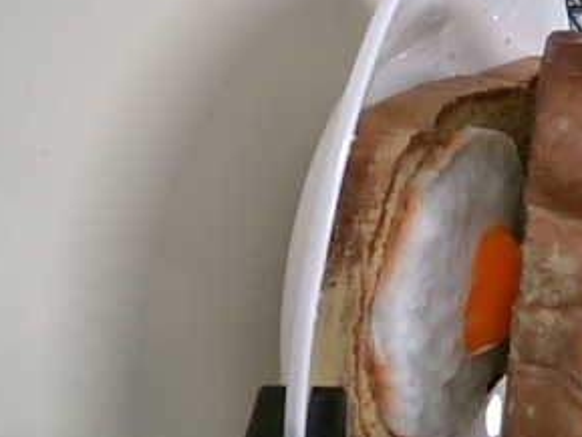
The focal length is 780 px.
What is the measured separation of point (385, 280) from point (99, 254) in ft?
0.20

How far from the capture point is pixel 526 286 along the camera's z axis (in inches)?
6.71

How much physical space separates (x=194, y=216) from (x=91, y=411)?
50 millimetres

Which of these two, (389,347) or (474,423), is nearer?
(389,347)

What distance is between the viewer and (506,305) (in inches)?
7.47

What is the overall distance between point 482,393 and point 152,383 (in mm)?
81

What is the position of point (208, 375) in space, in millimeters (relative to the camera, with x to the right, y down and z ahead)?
(-20, 38, 198)

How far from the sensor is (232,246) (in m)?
0.21

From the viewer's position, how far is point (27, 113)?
5.86 inches

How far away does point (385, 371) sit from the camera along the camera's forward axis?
0.18m

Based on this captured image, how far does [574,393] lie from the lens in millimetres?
166

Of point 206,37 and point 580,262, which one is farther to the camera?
point 206,37

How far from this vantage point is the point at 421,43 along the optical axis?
21.7cm

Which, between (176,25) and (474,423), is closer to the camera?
(176,25)

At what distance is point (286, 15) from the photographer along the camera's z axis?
22.6 cm

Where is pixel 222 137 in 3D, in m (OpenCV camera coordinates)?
(-0.017, -0.021, 0.201)

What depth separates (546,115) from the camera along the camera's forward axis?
0.17 m

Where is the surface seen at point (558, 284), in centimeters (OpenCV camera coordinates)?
(5.8, 1.4, 16.7)

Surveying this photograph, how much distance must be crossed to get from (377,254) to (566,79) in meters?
0.06

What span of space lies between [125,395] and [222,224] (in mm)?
49

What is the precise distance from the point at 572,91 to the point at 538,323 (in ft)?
0.17
